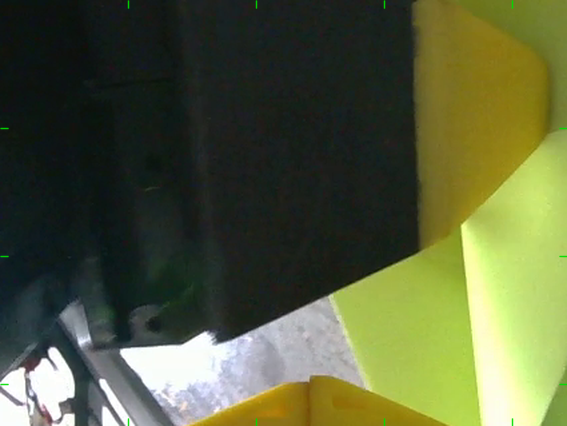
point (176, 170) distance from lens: 7.6 centimeters
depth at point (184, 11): 6.2 centimeters
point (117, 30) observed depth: 6.8 centimeters
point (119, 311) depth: 8.3 centimeters
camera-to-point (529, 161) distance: 9.9 centimeters
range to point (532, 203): 9.9 centimeters
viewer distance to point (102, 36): 6.8 centimeters
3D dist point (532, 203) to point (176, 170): 6.8 centimeters
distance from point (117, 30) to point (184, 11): 1.2 centimeters
